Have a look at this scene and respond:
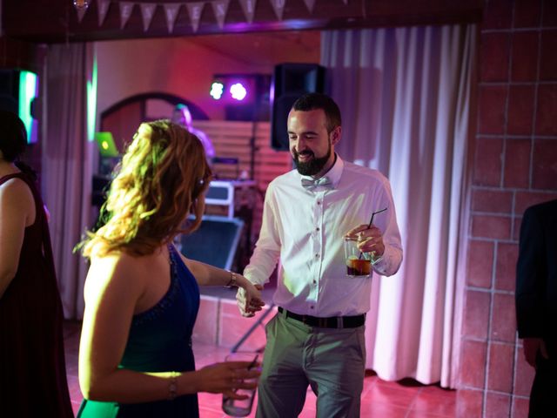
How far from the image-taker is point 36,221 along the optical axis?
2.35 m

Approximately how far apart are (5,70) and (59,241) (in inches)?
59.5

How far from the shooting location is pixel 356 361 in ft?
6.92

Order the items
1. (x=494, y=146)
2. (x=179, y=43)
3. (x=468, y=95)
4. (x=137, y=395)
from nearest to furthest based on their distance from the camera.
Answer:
(x=137, y=395) → (x=494, y=146) → (x=468, y=95) → (x=179, y=43)

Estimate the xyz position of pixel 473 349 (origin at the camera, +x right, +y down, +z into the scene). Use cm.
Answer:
(105, 76, 330)

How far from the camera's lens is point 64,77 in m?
5.23

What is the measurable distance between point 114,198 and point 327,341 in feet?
3.37

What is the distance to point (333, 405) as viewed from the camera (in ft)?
6.77

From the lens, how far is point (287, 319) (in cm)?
222

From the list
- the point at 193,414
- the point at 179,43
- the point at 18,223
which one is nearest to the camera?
the point at 193,414

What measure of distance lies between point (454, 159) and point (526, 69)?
918 millimetres

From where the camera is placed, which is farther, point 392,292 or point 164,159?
point 392,292

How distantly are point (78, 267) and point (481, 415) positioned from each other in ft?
11.6

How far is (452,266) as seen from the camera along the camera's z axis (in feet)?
13.2

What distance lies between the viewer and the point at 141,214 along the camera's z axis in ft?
4.36

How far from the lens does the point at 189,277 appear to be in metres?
1.52

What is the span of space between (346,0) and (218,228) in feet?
9.09

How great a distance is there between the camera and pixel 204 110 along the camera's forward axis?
10.4 metres

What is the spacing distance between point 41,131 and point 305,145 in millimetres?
3863

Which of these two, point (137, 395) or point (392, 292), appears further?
point (392, 292)

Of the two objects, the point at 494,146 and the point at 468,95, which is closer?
the point at 494,146

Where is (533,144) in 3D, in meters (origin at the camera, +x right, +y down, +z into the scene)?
(1.31, -0.33, 3.15)

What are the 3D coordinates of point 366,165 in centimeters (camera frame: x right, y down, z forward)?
(62, -31, 428)
